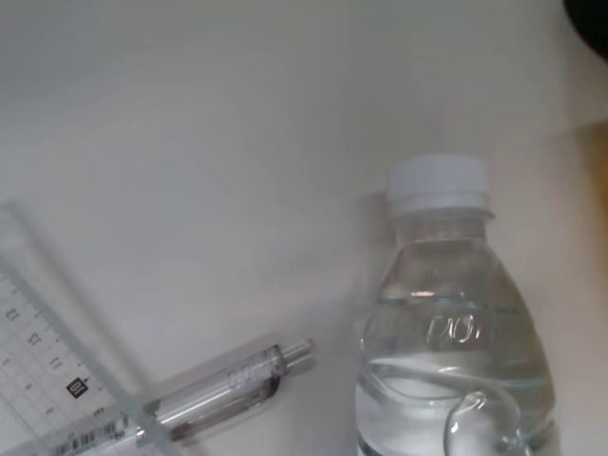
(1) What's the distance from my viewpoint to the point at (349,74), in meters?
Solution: 0.22m
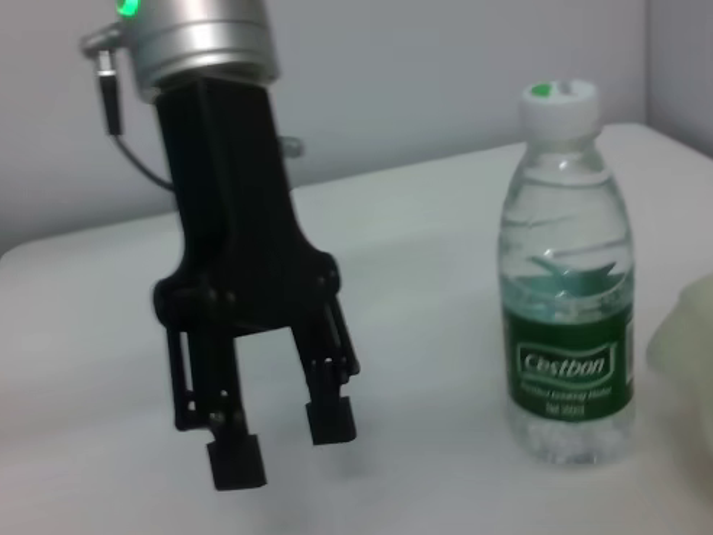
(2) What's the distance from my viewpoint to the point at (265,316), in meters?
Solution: 0.33m
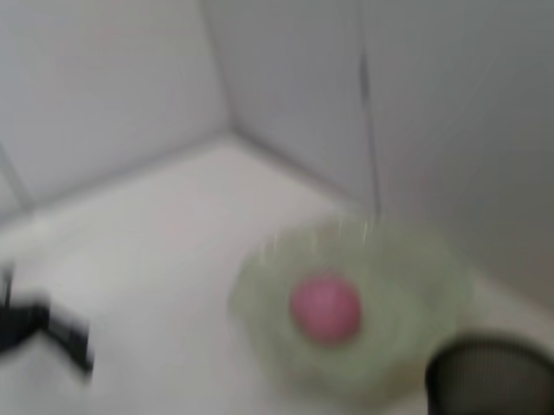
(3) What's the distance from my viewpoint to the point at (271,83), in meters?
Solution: 0.74m
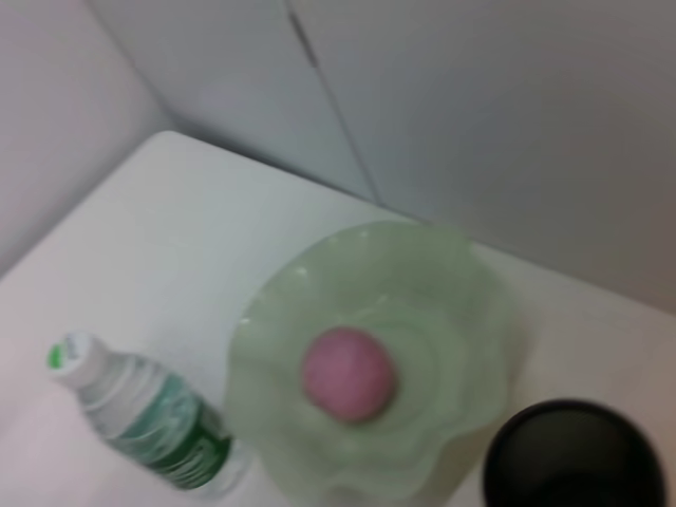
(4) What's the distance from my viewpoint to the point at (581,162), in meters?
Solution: 0.37m
